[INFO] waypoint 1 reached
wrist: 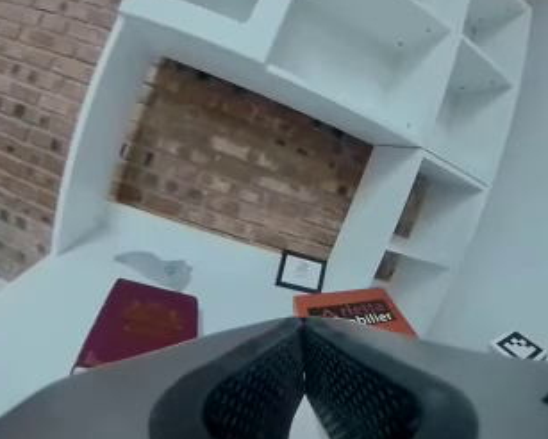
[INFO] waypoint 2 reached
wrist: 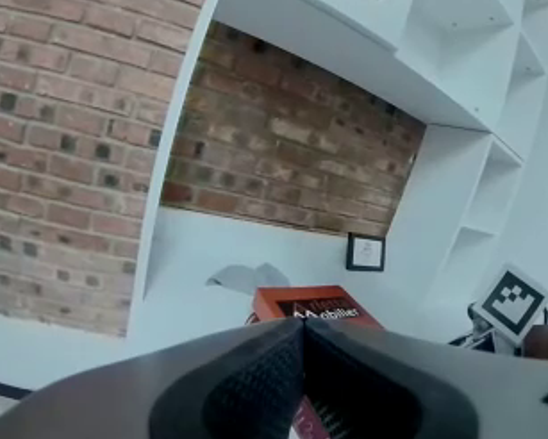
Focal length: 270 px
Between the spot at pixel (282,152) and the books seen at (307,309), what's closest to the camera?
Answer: The books seen at (307,309).
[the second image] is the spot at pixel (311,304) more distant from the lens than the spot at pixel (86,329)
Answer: No.
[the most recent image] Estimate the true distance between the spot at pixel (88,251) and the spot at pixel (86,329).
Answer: Approximately 0.281 meters.
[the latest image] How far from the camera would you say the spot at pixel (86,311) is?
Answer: Approximately 0.714 meters.
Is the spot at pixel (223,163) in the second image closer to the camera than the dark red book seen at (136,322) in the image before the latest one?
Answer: No.
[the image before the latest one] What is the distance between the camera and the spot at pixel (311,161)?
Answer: Approximately 0.849 meters.
